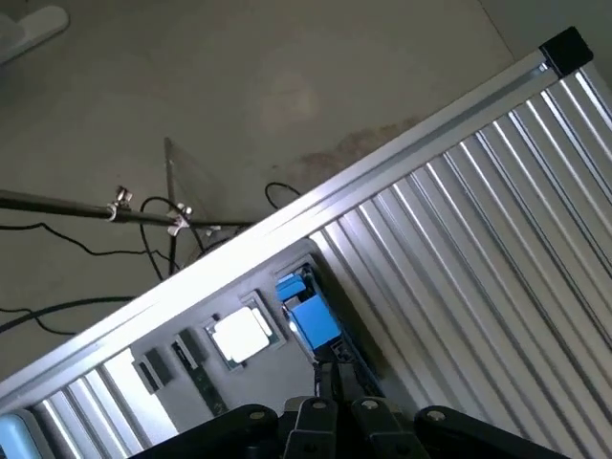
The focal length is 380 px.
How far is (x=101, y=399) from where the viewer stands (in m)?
0.36

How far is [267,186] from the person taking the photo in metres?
1.20

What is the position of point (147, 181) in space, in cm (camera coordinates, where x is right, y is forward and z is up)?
(-51.1, 121.6, 17.1)

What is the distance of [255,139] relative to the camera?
1.22 meters

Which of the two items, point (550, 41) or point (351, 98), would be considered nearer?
point (550, 41)

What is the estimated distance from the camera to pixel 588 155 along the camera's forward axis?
37.2 cm

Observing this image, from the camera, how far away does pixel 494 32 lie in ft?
3.98

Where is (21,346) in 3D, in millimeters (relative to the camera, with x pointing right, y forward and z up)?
(-921, 1208, -366)

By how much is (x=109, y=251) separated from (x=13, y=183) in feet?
1.32

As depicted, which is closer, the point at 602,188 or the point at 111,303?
the point at 602,188

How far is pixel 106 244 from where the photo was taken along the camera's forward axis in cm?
121.7

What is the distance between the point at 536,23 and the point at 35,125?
158.8 centimetres

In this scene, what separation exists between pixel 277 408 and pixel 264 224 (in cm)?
17.7

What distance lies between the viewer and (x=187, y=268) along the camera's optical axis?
0.37 meters

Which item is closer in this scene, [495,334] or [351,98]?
[495,334]

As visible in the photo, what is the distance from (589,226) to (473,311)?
0.471 ft

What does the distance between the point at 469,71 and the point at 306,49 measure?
536mm

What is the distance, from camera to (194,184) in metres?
1.21

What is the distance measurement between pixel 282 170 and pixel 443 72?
61.2 centimetres

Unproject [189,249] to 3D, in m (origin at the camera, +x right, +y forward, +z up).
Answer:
(-0.350, 1.140, -0.046)

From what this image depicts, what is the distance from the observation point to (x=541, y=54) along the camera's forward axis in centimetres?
37.6
